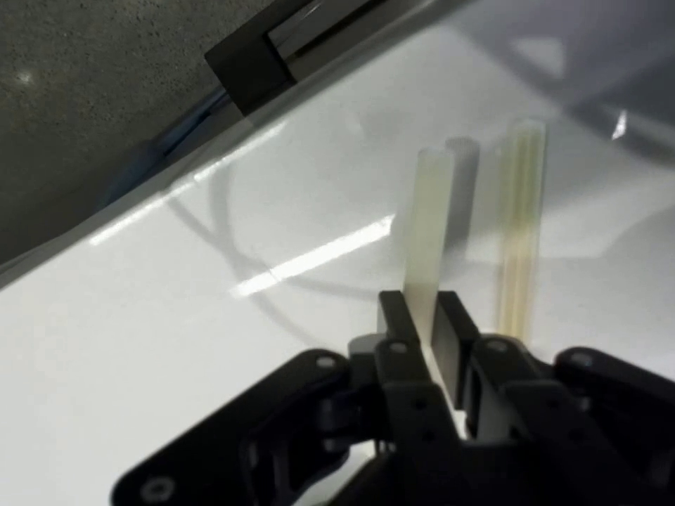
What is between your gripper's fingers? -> A pale, flat strip
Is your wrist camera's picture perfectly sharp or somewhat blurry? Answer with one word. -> Blurry
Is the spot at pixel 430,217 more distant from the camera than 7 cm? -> Yep
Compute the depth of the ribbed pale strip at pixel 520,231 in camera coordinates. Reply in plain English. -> 16.8 cm.
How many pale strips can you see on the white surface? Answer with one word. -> Two
